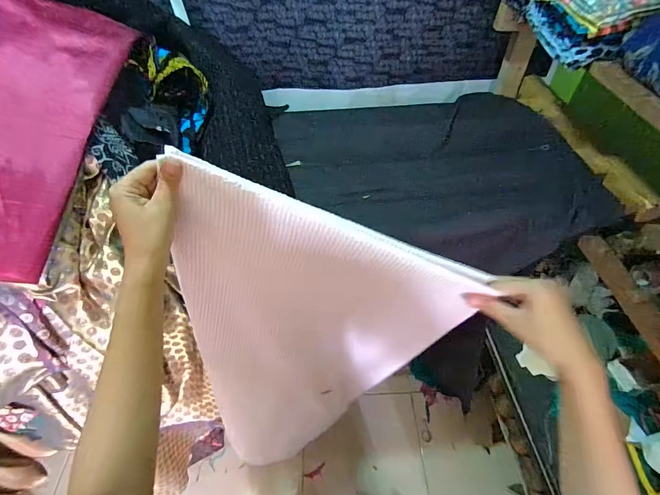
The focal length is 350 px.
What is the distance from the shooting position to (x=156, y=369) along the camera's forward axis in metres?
0.337

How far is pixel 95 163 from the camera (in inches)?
22.61

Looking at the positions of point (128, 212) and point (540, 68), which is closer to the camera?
point (128, 212)

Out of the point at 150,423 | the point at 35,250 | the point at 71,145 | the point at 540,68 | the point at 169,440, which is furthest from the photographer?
the point at 540,68

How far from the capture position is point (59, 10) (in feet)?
2.003

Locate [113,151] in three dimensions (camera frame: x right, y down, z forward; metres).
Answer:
(-0.370, -0.164, 0.598)

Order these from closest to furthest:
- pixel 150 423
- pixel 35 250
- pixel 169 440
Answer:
pixel 150 423 → pixel 35 250 → pixel 169 440

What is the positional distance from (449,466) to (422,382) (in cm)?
26.5

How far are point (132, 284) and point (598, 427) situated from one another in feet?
1.462

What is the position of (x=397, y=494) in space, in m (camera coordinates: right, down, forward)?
(0.209, 0.764, 1.085)

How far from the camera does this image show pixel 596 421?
0.320 metres

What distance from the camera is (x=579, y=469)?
1.068 feet

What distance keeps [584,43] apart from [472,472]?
118.6 cm

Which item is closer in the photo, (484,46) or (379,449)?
(484,46)

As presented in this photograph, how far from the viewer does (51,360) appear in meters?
0.557

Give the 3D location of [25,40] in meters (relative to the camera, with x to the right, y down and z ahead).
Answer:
(-0.485, -0.331, 0.559)

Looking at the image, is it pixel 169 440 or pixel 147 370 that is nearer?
pixel 147 370

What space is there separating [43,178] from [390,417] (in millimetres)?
1167

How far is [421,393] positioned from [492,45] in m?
1.136

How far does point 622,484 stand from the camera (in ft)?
1.010

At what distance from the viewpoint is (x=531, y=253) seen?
2.297 feet

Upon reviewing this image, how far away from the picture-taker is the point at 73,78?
57.8cm

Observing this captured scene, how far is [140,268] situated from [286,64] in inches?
34.45
